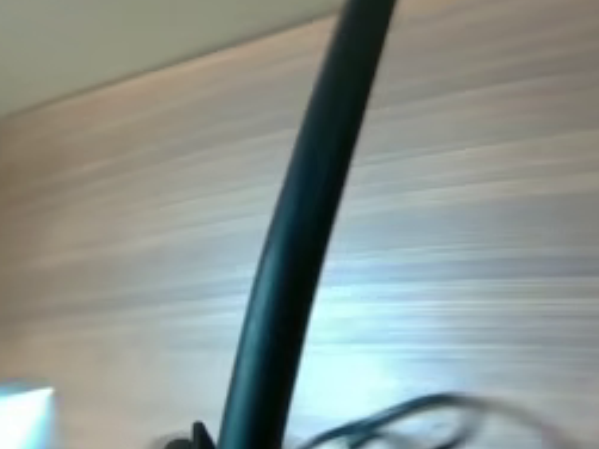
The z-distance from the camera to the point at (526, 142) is 51.1 cm.
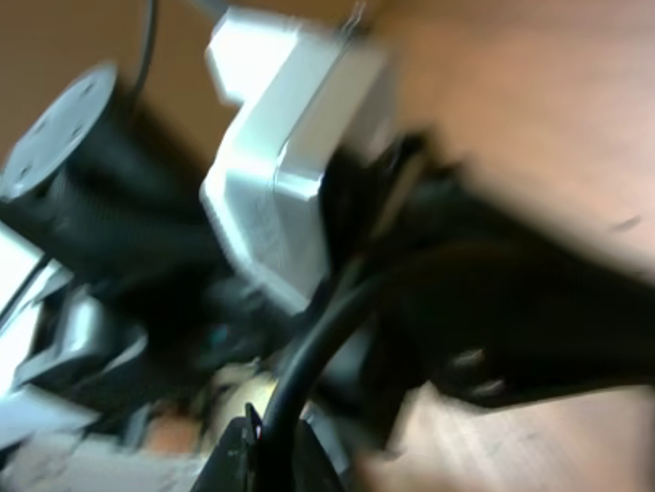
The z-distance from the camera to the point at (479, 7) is 64.0 cm.
